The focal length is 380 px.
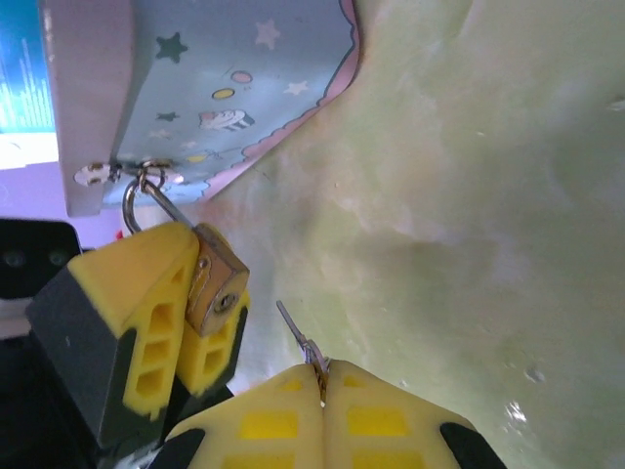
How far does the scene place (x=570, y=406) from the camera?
0.243ft

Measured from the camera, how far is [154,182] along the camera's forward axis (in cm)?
15.6

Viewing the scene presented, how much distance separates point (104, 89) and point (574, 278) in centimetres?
11.0

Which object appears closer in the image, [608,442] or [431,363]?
[608,442]

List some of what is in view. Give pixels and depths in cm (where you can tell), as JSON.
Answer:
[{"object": "thin silver key", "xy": [296, 329]}, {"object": "small brass padlock", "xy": [216, 285], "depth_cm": 12.5}]

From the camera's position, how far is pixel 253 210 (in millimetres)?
187

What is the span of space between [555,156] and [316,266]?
0.091 metres

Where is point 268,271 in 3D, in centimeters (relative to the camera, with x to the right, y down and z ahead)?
(-2.3, 1.7, 18.2)

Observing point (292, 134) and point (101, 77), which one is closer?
point (101, 77)

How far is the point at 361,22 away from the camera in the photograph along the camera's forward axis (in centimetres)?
10.8

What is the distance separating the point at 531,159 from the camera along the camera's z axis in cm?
7.4

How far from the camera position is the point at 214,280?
0.125m

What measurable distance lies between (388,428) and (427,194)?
0.055 metres

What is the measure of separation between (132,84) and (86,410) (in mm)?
98

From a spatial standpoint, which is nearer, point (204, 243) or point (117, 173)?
point (204, 243)

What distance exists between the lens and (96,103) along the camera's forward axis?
96 millimetres

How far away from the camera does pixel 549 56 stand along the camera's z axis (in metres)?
0.069

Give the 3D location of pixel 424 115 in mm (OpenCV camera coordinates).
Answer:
(27, -30, 94)
